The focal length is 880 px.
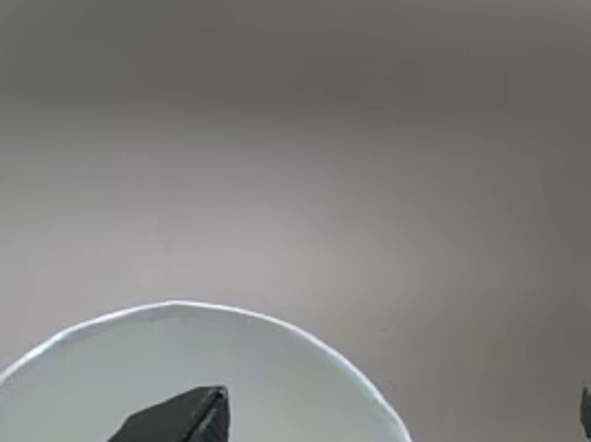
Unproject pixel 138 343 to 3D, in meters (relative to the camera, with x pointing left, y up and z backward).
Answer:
(0.025, -0.020, -0.141)

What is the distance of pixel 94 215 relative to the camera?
237 mm

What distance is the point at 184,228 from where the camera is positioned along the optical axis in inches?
9.31

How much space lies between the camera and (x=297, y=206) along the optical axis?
241mm

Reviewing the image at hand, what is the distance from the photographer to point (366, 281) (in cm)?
23.2

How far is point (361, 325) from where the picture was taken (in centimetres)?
22.6

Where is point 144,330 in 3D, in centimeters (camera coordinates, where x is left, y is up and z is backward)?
(2.3, -1.7, -13.4)

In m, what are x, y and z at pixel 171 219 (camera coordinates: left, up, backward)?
(0.033, 0.000, -0.237)

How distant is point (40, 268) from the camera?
229 mm

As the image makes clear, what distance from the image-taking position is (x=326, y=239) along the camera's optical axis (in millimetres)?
237

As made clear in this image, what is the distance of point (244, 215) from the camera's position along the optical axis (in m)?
0.239

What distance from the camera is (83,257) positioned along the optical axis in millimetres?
231
